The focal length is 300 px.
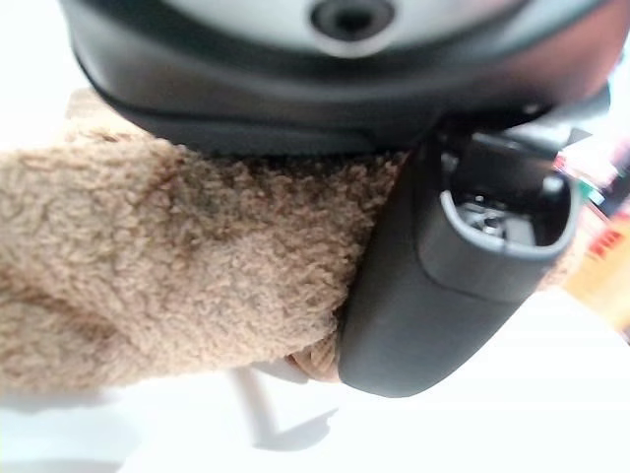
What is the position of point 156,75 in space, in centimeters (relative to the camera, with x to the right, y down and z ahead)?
(-2.9, -2.9, 4.9)

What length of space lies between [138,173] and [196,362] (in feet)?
0.16

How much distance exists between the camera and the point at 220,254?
7.2cm

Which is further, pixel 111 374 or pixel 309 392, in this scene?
pixel 309 392

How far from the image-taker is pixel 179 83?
0.05m

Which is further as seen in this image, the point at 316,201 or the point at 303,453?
the point at 303,453

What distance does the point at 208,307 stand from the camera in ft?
0.25

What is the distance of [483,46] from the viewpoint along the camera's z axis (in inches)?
1.70

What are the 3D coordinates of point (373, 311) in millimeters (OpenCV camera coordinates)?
(10, 14, 69)

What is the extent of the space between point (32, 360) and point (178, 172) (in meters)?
0.06

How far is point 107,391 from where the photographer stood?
101 mm

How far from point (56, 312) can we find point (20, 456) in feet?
0.15

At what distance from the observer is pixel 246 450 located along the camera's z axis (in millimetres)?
112

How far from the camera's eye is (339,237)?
0.227ft

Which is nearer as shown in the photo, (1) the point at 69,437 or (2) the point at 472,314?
(2) the point at 472,314

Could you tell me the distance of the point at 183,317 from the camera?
78 mm
